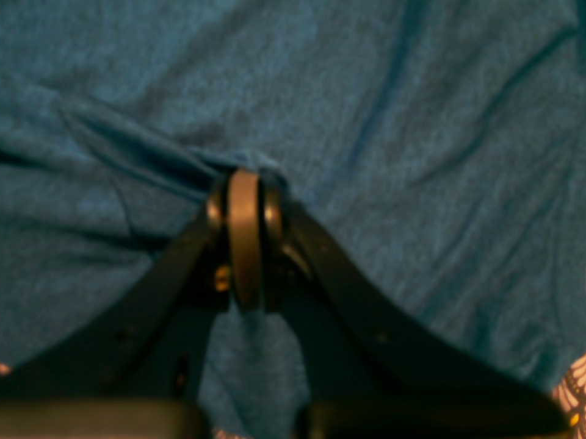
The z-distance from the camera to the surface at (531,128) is 15.6 centimeters.
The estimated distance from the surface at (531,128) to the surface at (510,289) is 7.0 centimeters.
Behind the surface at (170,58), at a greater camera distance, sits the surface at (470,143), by 2.5 centimeters.
